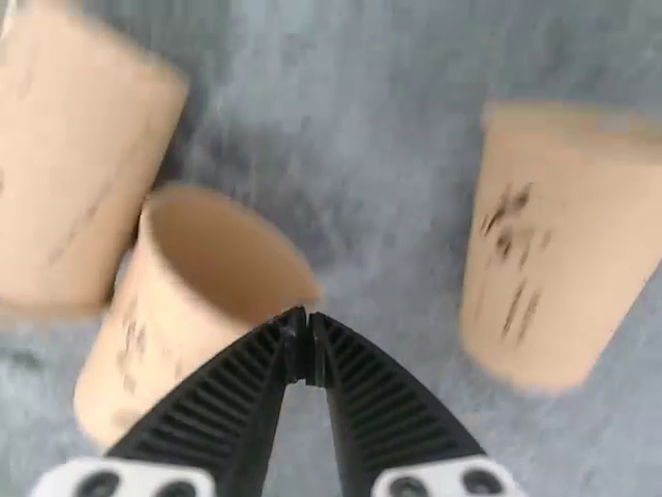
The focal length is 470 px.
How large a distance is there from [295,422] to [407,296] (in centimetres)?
8.7

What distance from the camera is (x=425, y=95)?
0.623 ft

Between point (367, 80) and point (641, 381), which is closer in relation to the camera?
point (367, 80)

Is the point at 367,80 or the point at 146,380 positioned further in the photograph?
the point at 367,80

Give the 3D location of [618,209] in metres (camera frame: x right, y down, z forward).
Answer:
(0.081, -0.012, 0.138)

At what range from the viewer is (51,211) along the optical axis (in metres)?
0.15

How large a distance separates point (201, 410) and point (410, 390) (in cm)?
4.3

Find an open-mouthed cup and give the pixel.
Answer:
(198,300)

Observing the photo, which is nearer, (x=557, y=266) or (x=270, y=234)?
(x=557, y=266)

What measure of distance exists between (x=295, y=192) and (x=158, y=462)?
13.7 cm

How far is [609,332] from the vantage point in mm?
167

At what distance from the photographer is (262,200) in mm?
202

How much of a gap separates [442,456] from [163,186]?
161 millimetres

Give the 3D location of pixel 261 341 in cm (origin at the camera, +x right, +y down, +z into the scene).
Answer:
(-2.0, 2.3, 11.6)

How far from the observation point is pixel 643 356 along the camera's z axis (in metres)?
0.23

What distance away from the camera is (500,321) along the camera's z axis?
0.17 metres

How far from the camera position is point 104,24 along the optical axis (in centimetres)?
18.0

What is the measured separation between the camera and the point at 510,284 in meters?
0.17
